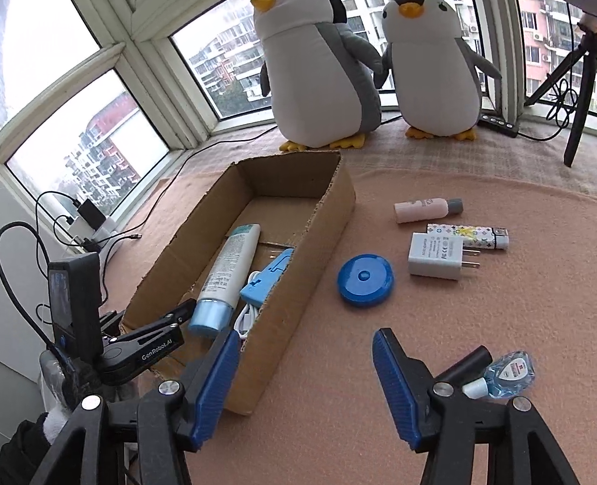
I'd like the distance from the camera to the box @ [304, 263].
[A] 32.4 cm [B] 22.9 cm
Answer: B
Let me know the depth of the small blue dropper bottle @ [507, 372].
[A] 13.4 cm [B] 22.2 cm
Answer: A
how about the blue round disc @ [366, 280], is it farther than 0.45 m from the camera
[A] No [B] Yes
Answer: A
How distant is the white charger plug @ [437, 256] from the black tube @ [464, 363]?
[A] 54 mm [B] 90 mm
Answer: B
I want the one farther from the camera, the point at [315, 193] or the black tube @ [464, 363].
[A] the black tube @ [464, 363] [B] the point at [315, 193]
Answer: B
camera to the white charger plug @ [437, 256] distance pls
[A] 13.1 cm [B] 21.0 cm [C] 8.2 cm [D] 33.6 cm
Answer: B
